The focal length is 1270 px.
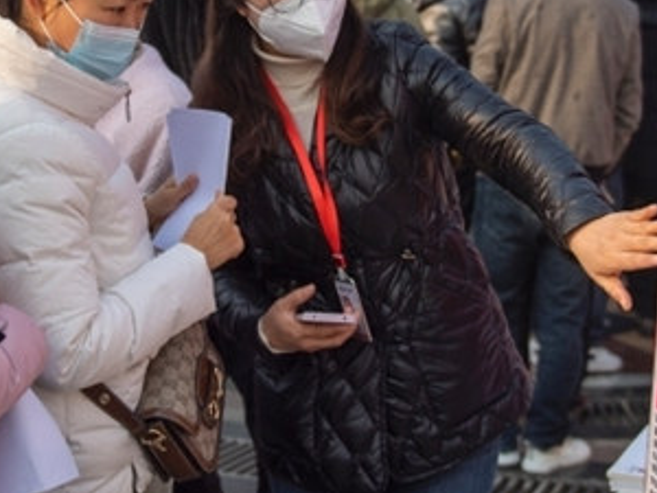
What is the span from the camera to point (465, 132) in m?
2.23

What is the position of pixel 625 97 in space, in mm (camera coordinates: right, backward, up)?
(1168, -4998, 589)

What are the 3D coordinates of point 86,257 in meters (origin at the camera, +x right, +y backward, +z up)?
(-0.39, -2.02, -0.02)

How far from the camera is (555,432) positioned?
15.4ft

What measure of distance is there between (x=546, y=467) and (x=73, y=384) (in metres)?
2.97

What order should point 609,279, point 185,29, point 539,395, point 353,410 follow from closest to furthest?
point 609,279 < point 353,410 < point 185,29 < point 539,395

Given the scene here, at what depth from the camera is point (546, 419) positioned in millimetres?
4691

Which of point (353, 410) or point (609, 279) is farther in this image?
point (353, 410)

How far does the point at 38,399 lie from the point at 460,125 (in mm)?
858

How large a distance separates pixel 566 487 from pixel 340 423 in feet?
8.06

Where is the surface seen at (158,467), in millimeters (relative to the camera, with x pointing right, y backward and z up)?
(-293, -2219, -378)

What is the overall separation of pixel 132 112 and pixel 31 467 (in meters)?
0.94

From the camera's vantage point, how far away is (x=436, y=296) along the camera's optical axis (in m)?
2.28

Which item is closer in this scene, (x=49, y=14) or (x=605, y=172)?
(x=49, y=14)

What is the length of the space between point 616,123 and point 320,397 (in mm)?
3042

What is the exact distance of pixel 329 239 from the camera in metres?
2.27

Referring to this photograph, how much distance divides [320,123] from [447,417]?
569mm

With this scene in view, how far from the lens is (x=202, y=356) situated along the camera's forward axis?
2319 millimetres

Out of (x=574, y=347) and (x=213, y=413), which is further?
(x=574, y=347)

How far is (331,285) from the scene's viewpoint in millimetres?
2319

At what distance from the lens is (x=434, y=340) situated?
2280mm

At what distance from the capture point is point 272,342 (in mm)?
2240

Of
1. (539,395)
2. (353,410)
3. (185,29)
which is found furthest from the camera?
(539,395)
